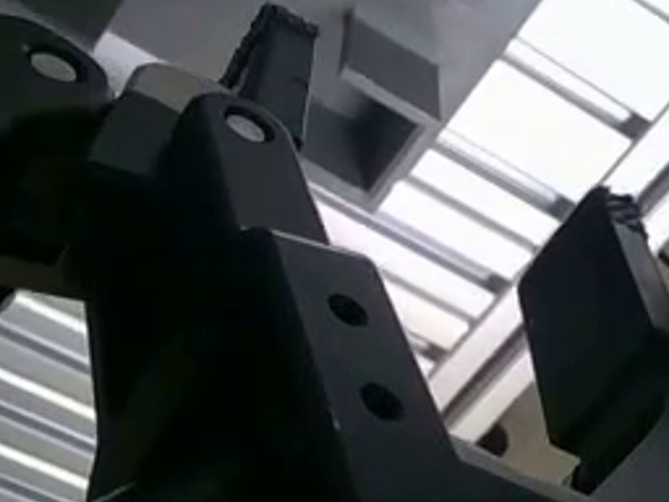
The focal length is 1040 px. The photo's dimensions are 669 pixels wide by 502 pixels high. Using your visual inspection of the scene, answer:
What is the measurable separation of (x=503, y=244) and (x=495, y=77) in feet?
0.221

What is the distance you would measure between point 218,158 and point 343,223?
0.877 ft

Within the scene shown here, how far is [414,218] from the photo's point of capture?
0.365 m

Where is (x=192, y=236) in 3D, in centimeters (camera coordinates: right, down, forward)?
(-1.3, -0.1, 9.8)

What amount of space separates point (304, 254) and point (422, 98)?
21.4 cm

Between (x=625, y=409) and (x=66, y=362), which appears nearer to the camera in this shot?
(x=625, y=409)

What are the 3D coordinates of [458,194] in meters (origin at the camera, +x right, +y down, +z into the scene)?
(0.044, -0.020, 0.359)

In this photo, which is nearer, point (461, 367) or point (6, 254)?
point (6, 254)

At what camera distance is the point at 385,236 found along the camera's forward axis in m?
0.370

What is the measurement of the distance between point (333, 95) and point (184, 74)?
0.210 metres

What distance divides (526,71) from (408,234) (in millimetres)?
74

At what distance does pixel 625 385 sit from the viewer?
12.4 cm

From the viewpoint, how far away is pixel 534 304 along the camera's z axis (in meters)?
0.152

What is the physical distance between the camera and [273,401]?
80 mm

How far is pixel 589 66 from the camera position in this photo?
32.7cm

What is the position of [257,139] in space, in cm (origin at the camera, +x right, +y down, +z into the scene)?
(-0.8, -1.2, 11.0)

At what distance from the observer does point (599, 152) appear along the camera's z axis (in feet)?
1.135

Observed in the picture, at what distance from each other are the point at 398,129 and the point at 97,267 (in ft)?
0.689

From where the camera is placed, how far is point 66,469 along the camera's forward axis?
448 millimetres

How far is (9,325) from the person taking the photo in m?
0.402
